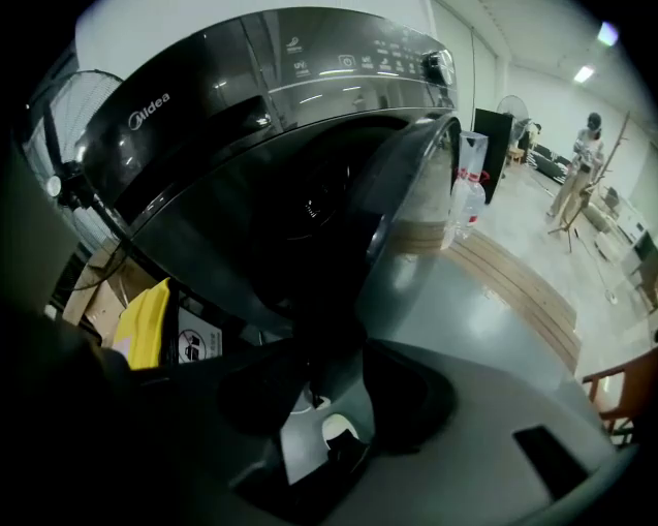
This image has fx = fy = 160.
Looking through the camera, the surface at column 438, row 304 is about 0.672m away.
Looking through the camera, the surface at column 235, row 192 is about 0.141m away.
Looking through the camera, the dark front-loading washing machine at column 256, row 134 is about 0.115m away.
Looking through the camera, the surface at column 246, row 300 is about 0.249m away.
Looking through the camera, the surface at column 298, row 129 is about 0.125m away.
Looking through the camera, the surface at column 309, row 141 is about 0.138m away.
